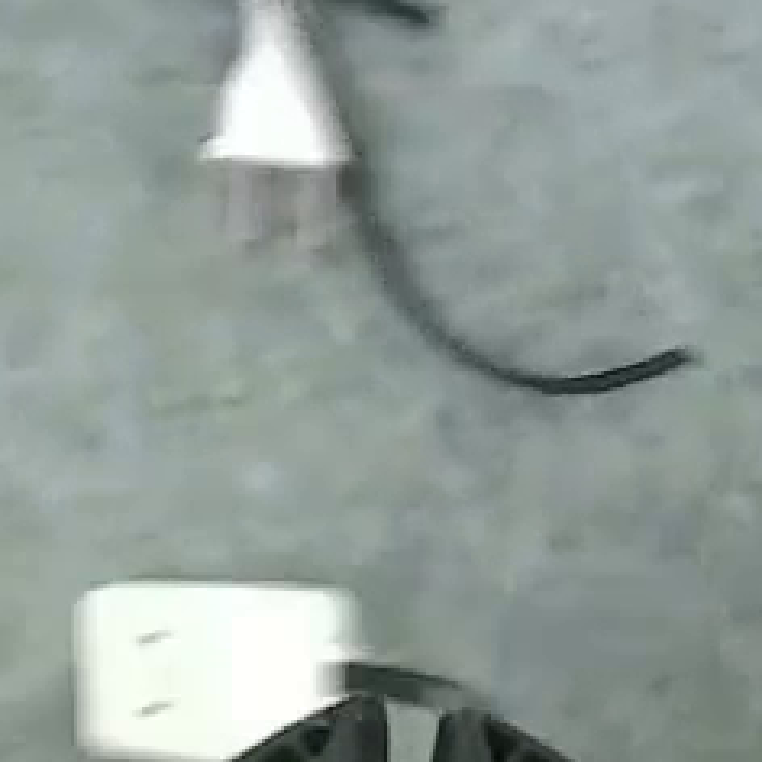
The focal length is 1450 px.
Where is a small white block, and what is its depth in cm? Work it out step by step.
Position in the image: (192, 673)
Edges: (75, 673), (340, 673)
Size in the image = 340 - 75 = 265 px
Actual size ≈ 4.8 cm
Depth = focal length × actual size / size in the image = 1450 × 4.8 / 265 = 26.3 cm
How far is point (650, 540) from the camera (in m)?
0.312
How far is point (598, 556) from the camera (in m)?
0.307
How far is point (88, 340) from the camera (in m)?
0.263
